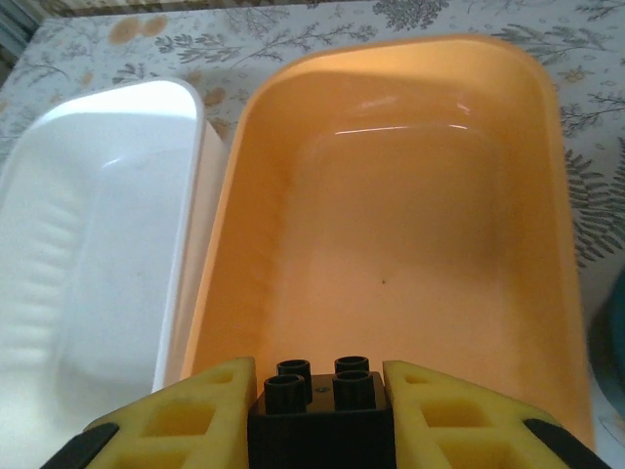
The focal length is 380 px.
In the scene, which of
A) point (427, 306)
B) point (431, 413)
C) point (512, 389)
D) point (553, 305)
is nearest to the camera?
point (431, 413)

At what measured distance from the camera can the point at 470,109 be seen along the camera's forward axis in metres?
0.229

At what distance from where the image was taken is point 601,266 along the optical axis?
0.201 m

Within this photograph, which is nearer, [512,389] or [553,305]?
[553,305]

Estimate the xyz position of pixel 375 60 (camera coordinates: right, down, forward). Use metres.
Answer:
(0.035, -0.100, 0.219)

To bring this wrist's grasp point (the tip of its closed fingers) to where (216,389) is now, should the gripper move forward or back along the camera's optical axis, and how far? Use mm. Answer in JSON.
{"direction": "back", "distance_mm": 18}

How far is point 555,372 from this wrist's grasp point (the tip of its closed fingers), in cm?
10.4

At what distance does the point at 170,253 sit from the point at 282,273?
3.70 inches

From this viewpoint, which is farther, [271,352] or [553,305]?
[271,352]

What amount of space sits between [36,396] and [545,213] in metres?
0.340

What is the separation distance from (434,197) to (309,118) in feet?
0.316

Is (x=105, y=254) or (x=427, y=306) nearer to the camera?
(x=427, y=306)

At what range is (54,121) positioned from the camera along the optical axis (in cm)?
28.5

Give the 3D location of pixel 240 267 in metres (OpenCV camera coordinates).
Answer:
(-0.041, 0.018, 0.212)

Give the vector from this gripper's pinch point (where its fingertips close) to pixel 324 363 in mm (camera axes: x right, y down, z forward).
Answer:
(4, 39, 127)

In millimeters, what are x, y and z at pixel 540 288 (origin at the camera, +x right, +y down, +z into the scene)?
(98, 24, 165)

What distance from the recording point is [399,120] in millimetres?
253

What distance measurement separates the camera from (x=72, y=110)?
0.282 meters

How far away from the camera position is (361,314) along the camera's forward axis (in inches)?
8.82

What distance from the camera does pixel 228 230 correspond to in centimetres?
20.2

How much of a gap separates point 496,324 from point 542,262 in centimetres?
5.1

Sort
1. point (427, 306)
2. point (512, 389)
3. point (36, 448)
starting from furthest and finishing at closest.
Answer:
point (36, 448) > point (427, 306) > point (512, 389)

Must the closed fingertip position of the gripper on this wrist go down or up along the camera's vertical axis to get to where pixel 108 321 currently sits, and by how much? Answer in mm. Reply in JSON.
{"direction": "down", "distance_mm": 28}

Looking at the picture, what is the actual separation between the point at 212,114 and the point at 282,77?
0.386 feet

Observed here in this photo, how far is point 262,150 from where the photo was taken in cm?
23.4

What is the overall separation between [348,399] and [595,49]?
0.954 feet

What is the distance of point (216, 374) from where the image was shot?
0.081m
